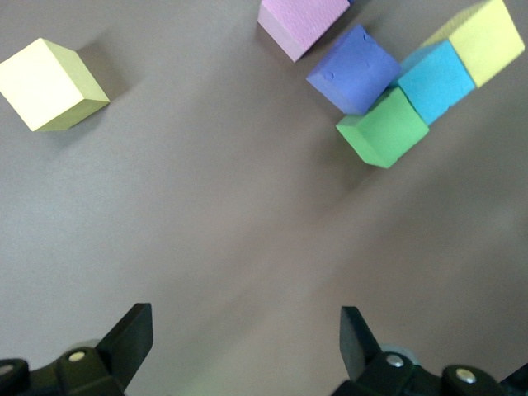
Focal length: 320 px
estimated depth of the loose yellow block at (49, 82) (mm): 288
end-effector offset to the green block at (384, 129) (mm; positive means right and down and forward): (131, -122, 177)
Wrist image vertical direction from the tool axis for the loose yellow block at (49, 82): up
